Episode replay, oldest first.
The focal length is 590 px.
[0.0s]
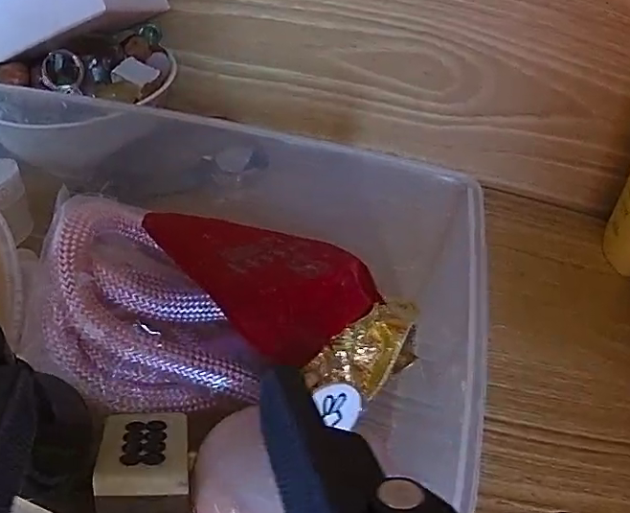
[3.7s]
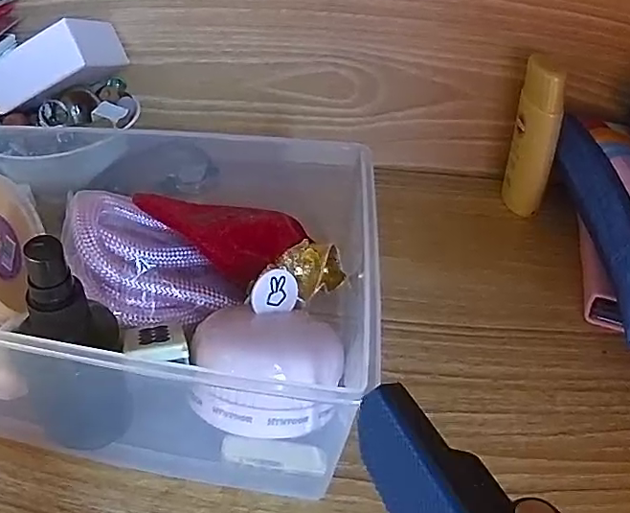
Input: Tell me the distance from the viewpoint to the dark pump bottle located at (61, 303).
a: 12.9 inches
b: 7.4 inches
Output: b
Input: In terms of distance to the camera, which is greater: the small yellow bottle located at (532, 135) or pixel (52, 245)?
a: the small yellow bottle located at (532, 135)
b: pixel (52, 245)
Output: a
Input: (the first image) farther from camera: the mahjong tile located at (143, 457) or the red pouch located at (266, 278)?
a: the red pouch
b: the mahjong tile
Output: a
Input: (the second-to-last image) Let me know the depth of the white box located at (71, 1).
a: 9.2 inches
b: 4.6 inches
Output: a
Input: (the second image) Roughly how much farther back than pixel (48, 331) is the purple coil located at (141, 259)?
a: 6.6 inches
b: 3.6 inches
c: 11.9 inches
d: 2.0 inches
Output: d
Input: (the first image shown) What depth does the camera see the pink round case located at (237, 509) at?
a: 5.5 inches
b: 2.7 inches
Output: a
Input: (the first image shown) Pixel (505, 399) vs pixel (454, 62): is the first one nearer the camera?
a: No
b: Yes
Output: b
